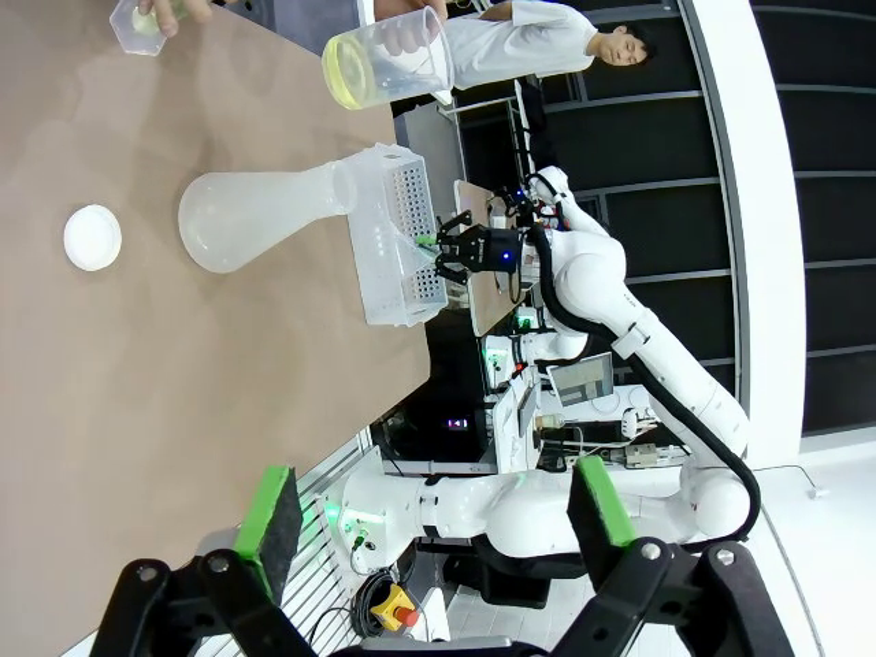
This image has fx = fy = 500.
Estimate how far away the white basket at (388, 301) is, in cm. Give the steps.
Physical size ~ 28.3 cm
Edges: (379, 144), (408, 325)
Apparent size = sqrt((408 - 379)**2 + (325 - 144)**2) = 183 px
Distance = focal length * physical size / apparent size = 500 * 28.3 / 183 = 77.3 cm
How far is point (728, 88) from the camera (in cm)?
358.2
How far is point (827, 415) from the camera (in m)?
3.925
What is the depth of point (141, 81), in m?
0.368
